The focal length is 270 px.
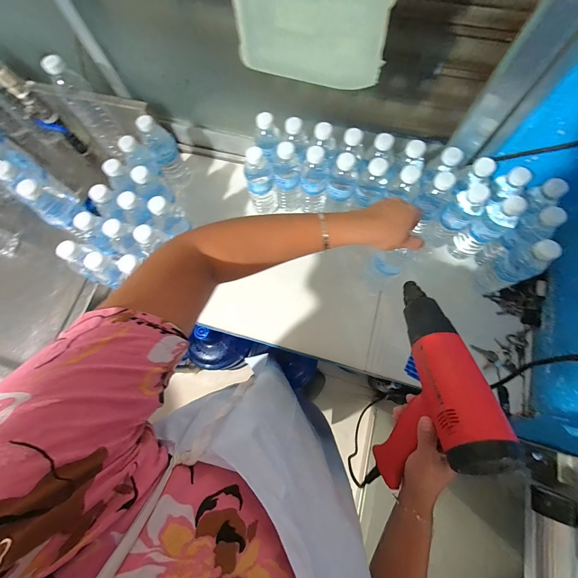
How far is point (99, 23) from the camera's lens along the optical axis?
49.2 centimetres

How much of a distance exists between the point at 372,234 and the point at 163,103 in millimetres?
619

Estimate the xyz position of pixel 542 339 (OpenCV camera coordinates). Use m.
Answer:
(0.497, 0.098, 0.525)

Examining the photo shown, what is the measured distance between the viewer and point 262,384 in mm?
396

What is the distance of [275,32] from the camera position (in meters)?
0.419

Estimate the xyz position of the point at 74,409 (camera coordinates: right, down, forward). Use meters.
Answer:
(-0.123, 0.069, 0.154)

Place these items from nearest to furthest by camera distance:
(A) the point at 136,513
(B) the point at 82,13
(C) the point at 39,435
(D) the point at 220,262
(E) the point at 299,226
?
(C) the point at 39,435
(A) the point at 136,513
(D) the point at 220,262
(E) the point at 299,226
(B) the point at 82,13

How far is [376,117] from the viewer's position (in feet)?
1.768

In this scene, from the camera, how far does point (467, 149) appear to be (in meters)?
0.495

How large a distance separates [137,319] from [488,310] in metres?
0.637

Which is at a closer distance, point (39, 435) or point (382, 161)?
point (39, 435)

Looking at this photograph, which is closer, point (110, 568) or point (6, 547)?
point (6, 547)

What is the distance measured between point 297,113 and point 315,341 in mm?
480

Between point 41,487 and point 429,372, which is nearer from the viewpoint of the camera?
point 41,487

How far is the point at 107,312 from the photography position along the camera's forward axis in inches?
8.14

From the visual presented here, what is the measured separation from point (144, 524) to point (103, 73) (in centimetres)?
77.6

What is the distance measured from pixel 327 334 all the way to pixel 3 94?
89.8cm

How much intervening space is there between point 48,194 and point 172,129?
313 mm

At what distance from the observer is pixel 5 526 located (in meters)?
0.115

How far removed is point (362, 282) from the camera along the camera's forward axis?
23.56 inches

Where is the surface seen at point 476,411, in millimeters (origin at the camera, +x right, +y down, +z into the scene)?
(202, 132, 288)

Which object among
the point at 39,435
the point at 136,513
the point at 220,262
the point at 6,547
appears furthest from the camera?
the point at 220,262

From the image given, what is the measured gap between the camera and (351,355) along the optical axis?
1.810 feet
